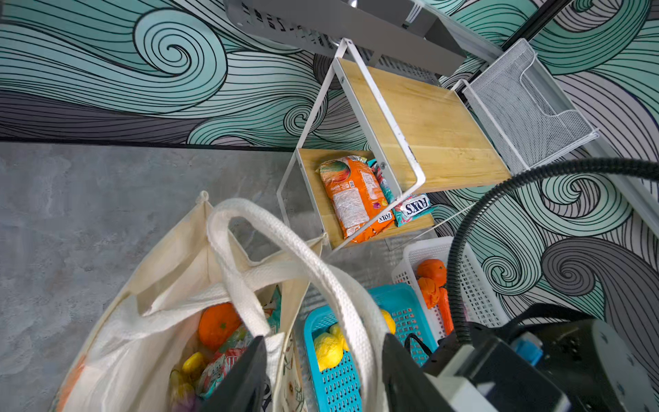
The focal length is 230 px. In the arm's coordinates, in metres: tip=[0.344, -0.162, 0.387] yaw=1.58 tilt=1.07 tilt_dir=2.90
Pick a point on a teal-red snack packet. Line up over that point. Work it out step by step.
Teal-red snack packet: pixel (220, 367)
Where the gripper would land: (322, 346)
Gap right in the image: about -0.020 m
Gap up in the image: about -0.007 m
Image right, in the arm's axes = (cos(yaw), sin(yaw)) = (cos(1.58), sin(1.58)) = (-0.009, 1.000)
Image up, in the arm's axes = (-sin(yaw), cos(yaw)) = (-1.000, -0.009)
Move = gap right * image right + gap up * image up = -0.020 * (-0.009, 1.000) + (-0.007) * (-1.000, -0.009) = (0.007, -0.020) m
New position = tip + move = (0.344, -0.162) + (0.007, -0.020) = (0.351, -0.182) m
Length of the move = sqrt(0.007^2 + (-0.020)^2) = 0.021 m
Already lined up (within 0.02 m)? 0.021 >= 0.02, so no
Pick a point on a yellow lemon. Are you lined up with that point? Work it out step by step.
Yellow lemon: pixel (192, 362)
Where the gripper would land: (322, 346)
Gap right in the image: about -0.053 m
Gap up in the image: about -0.001 m
Image right, in the arm's axes = (cos(yaw), sin(yaw)) = (cos(1.58), sin(1.58)) = (-0.009, 1.000)
Image up, in the arm's axes = (-sin(yaw), cos(yaw)) = (-1.000, -0.009)
Move = gap right * image right + gap up * image up = -0.053 * (-0.009, 1.000) + (-0.001) * (-1.000, -0.009) = (0.001, -0.053) m
New position = tip + move = (0.344, -0.162) + (0.001, -0.053) = (0.345, -0.215) m
Length of the move = sqrt(0.001^2 + (-0.053)^2) = 0.053 m
Lined up (within 0.02 m)? 0.053 >= 0.02, so no
